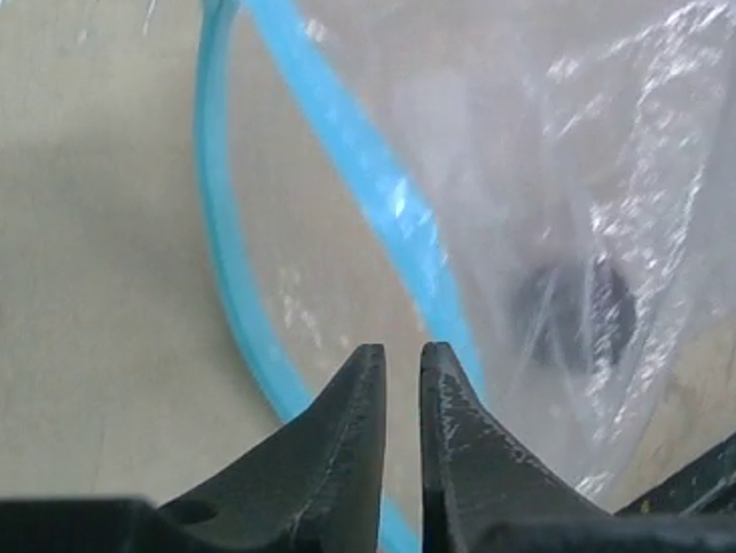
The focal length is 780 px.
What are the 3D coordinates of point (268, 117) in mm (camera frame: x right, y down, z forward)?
(-33, -53, 263)

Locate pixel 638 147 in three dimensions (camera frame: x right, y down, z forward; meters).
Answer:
(0.085, -0.040, 0.237)

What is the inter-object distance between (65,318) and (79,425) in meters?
0.029

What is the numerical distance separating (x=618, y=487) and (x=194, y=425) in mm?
237

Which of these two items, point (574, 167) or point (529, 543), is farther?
point (574, 167)

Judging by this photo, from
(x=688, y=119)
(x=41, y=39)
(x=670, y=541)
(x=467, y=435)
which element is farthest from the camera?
(x=688, y=119)

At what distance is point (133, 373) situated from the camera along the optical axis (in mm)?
229

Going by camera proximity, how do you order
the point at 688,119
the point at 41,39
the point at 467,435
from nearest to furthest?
the point at 467,435 → the point at 41,39 → the point at 688,119

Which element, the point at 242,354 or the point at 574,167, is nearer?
the point at 574,167

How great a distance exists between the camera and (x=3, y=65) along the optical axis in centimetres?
21.0

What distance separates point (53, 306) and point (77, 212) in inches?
1.03

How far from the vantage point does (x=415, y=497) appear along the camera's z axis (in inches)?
11.64

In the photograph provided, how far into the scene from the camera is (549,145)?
0.754 ft

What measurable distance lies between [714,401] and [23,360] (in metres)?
0.398

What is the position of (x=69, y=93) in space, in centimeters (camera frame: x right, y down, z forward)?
(-8.2, -5.1, 22.1)

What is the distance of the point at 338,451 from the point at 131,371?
14.9cm

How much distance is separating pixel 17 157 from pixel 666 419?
35.1cm

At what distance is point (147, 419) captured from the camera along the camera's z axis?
231 mm

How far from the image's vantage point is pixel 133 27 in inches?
9.20

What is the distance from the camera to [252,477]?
0.087m

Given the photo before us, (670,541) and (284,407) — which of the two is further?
(284,407)

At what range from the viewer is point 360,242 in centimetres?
28.6

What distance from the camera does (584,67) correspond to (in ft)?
0.775
